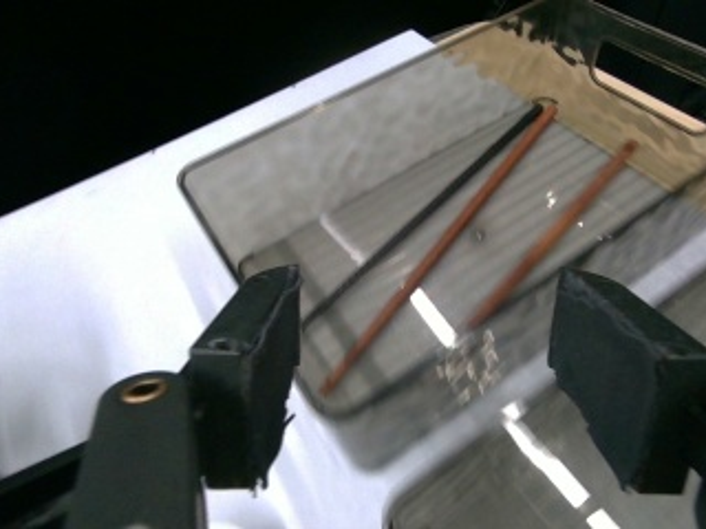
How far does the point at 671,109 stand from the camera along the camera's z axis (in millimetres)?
266

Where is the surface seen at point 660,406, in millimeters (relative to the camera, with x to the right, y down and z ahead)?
(44, 20, 65)

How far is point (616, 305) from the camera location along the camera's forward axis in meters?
0.079

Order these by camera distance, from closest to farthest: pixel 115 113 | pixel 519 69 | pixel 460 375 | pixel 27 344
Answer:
pixel 460 375
pixel 27 344
pixel 519 69
pixel 115 113

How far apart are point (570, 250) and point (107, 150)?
417 mm

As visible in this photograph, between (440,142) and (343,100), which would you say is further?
(440,142)

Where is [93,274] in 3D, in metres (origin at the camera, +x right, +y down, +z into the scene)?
(-0.165, 0.006, 0.315)

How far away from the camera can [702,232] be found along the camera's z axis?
0.833ft

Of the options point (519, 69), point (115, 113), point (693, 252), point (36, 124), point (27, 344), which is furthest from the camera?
point (115, 113)

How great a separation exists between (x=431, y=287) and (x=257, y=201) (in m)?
0.110

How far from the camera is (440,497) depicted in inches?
6.18

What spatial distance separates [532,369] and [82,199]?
1.083 feet

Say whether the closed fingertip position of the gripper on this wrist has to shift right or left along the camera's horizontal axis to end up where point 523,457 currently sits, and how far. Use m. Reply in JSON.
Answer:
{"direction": "right", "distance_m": 0.060}

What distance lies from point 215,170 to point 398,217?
0.113m

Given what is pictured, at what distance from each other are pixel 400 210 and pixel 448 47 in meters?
0.100

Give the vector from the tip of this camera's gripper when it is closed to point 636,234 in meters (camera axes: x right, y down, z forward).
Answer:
(0.102, -0.019, 0.079)

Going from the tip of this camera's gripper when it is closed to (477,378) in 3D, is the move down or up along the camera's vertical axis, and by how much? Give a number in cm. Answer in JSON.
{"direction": "down", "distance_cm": 4.1}

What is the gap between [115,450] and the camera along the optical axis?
0.187 ft

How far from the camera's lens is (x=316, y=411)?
0.513 feet

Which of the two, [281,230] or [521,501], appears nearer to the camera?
[521,501]

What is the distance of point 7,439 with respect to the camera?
0.254m

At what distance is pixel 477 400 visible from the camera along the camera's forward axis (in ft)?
0.735

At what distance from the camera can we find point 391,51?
41.8 centimetres

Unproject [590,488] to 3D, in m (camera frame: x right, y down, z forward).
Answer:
(0.099, 0.093, 0.193)

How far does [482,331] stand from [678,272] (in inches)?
5.97

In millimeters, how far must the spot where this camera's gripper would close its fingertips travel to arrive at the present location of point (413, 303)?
152

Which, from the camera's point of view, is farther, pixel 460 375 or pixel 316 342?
pixel 316 342
